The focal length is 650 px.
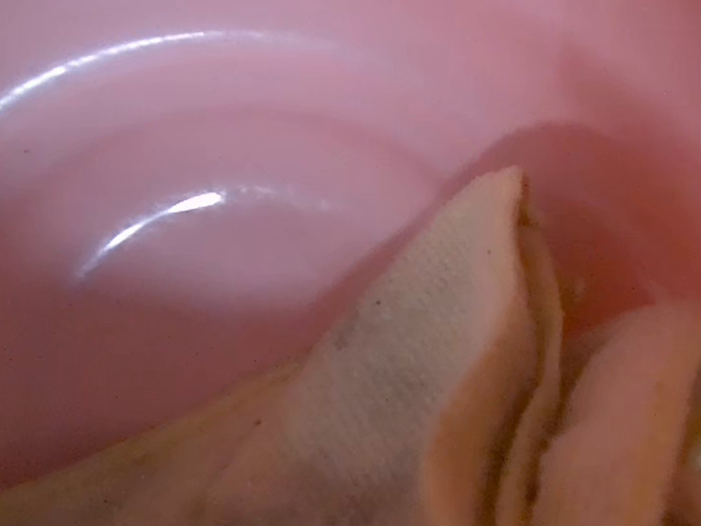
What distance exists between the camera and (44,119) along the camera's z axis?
114mm

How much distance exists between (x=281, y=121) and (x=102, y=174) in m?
0.028

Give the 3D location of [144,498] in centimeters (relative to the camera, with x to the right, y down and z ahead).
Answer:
(-3.1, 3.6, 13.2)

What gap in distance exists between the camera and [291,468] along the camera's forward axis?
12.1 centimetres

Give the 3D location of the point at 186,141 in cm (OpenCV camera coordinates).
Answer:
(-2.4, -1.8, 11.4)

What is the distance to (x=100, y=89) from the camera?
111 mm

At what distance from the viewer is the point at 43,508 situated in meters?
0.136

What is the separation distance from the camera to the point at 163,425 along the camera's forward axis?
136 mm

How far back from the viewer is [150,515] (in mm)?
131

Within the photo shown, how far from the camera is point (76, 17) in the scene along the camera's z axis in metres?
0.105

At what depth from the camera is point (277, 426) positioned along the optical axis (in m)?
0.123

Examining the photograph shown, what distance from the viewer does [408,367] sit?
4.32 inches

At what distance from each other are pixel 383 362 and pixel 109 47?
0.060 meters

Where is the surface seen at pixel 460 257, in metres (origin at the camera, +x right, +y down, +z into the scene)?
(0.017, -0.001, 0.104)
